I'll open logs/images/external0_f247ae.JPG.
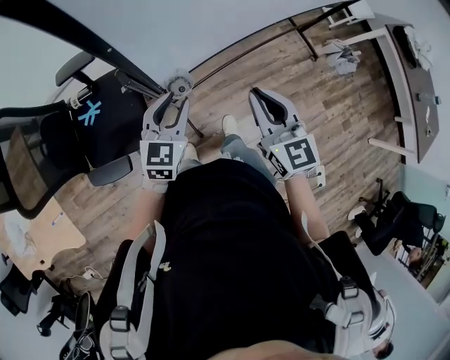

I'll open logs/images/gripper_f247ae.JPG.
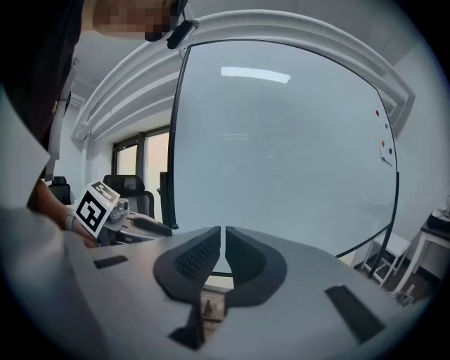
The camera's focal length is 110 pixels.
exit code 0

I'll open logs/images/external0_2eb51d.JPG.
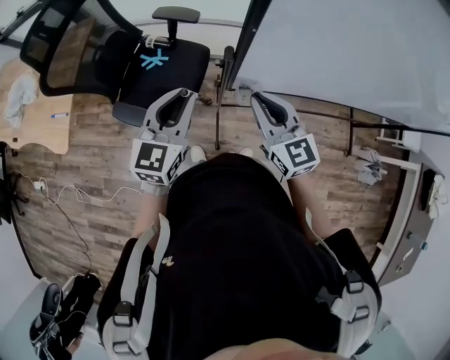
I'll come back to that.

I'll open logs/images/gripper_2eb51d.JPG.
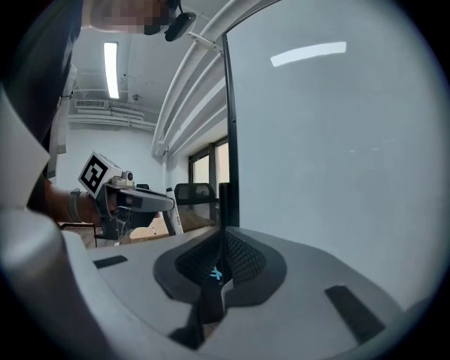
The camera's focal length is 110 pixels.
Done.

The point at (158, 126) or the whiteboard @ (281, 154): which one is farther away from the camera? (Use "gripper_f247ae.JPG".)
It's the point at (158, 126).
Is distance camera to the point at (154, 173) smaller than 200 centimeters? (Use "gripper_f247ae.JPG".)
Yes
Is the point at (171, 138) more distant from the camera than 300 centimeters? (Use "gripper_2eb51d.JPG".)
No
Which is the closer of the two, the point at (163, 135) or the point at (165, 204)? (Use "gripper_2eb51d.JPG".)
That's the point at (165, 204).
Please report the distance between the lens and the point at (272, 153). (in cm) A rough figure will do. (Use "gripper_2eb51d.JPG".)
Approximately 15 centimeters.
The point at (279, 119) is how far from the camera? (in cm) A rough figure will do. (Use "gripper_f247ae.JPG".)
26 centimeters or so.
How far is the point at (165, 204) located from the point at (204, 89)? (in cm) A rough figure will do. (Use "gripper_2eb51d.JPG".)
Close to 105 centimeters.
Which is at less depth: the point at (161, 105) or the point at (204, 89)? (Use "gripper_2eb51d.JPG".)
The nearer one is the point at (204, 89).
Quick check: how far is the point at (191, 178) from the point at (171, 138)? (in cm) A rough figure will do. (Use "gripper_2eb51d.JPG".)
That's roughly 97 centimeters.
